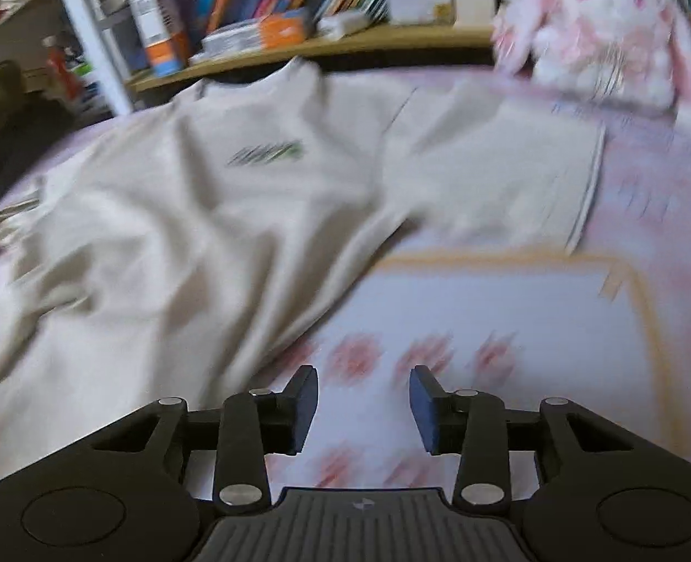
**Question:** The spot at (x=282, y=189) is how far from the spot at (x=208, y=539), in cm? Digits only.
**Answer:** 29.6

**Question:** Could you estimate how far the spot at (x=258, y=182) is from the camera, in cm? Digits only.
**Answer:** 33.7

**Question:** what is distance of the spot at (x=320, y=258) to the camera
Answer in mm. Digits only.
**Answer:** 259

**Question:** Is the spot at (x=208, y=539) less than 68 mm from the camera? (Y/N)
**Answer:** Y

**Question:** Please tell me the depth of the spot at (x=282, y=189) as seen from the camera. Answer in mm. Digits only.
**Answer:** 321

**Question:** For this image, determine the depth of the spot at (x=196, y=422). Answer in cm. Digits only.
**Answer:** 8.9

